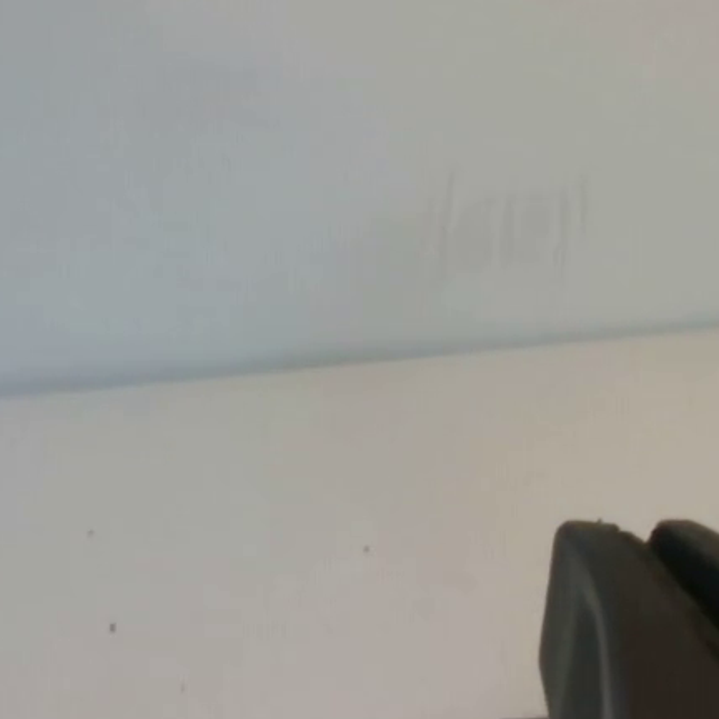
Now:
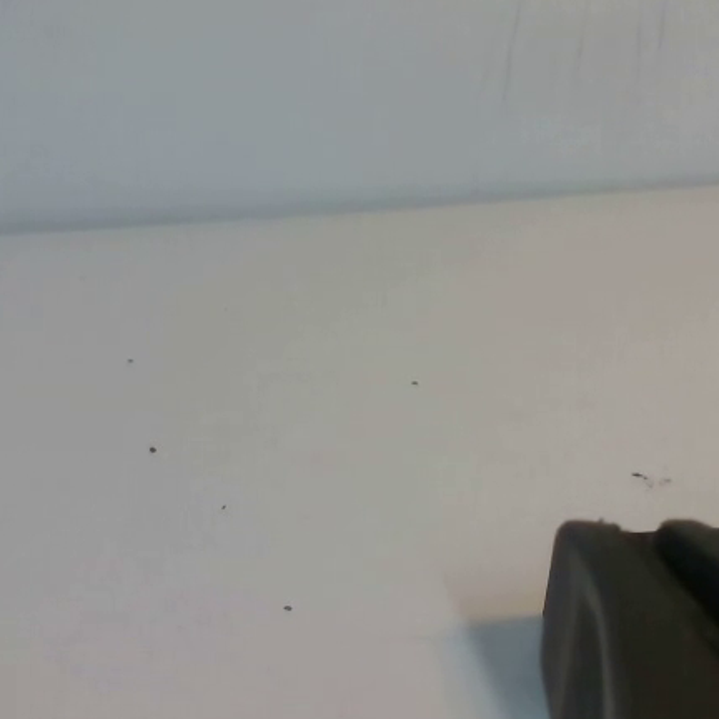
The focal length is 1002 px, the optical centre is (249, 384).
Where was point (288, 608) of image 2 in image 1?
out of view
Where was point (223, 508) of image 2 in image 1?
[188, 705]
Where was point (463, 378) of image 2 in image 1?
[417, 557]
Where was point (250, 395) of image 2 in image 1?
[213, 578]
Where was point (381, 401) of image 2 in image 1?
[340, 583]
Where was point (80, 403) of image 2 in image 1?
[46, 591]
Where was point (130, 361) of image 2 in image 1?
[95, 543]
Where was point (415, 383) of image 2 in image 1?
[371, 563]
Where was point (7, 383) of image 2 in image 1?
out of view
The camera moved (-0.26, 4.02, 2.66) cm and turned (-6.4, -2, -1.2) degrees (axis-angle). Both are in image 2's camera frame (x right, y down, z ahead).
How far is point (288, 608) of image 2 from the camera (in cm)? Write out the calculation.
In image 1: out of view, so can't triangulate
Estimated depth ≈ 41.2 cm
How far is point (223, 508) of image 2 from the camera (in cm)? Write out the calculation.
In image 1: (188, 705)
Lens distortion: small
Corrected for the turn = (188, 705) rotated by (6.4, 2, 1.2) degrees = (219, 584)
Shift in y = 584 - 508 = 76 px
Pixels from centre = 584 - 384 = 200 px
Depth = (focal length · move down - pixels from centre · move ahead) / shift = (1002 · 4.02 - 200 · 2.66) / 76 = (4028.04 - 532) / 76 = 3496.04 / 76 = 46.0 cm
